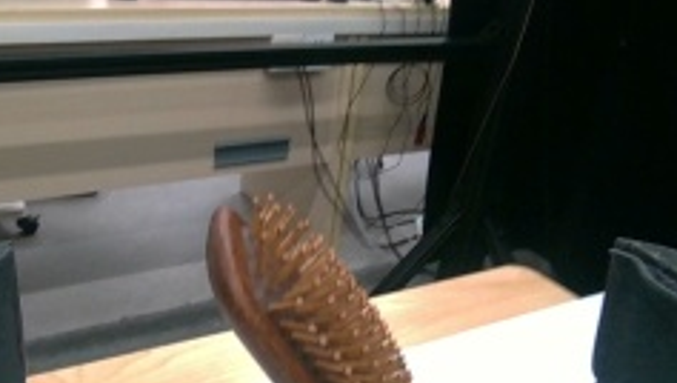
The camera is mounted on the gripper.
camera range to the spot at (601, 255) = 1604 millimetres
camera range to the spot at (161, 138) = 1451 millimetres
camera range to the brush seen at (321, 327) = 207 millimetres
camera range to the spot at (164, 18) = 1305 millimetres
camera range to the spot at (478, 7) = 1419 millimetres
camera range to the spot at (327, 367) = 206 millimetres
